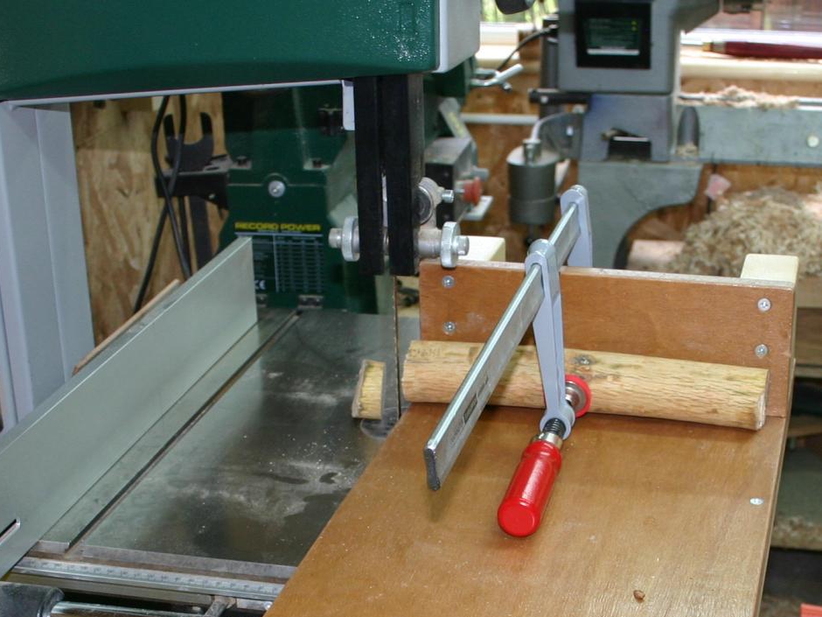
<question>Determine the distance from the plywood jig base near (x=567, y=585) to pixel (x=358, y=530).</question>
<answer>About 0.18 m</answer>
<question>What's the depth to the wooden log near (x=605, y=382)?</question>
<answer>About 1.61 m</answer>
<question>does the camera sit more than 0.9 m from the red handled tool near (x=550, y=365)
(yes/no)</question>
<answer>Yes</answer>
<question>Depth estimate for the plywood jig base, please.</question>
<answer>About 1.39 m</answer>
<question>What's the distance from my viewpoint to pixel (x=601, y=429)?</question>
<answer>About 1.62 m</answer>
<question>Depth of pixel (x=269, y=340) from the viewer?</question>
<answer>About 1.98 m</answer>
